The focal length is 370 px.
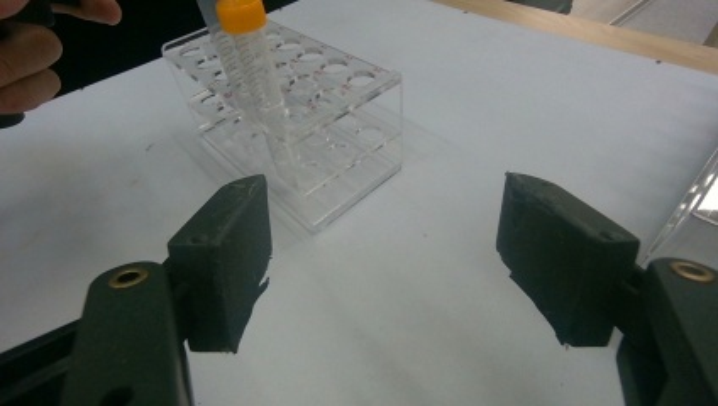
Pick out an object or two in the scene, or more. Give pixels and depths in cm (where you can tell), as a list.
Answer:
- tube [246, 51]: 17.4 cm
- clear rack [339, 159]

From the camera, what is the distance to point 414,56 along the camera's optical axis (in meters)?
0.363

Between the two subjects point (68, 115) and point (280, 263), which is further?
point (68, 115)

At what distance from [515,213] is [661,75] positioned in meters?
0.320

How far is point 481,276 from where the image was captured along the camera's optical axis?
0.647 ft

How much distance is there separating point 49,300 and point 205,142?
147mm

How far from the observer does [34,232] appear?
0.806 ft

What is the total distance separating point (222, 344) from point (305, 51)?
21.1cm

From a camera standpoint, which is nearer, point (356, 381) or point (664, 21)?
point (356, 381)

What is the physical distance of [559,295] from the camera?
0.263 feet

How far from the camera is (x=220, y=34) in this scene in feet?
0.587

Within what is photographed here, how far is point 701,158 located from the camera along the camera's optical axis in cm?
24.0

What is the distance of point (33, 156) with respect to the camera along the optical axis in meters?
0.304

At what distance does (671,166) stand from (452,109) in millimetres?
151

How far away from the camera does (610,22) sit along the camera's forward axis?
1.882m

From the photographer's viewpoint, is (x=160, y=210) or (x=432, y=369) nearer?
(x=432, y=369)

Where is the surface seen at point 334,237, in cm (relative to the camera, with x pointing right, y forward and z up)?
(-1.5, 22.3, -2.1)

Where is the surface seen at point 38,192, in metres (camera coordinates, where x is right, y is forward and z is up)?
(-0.240, 0.273, 0.008)
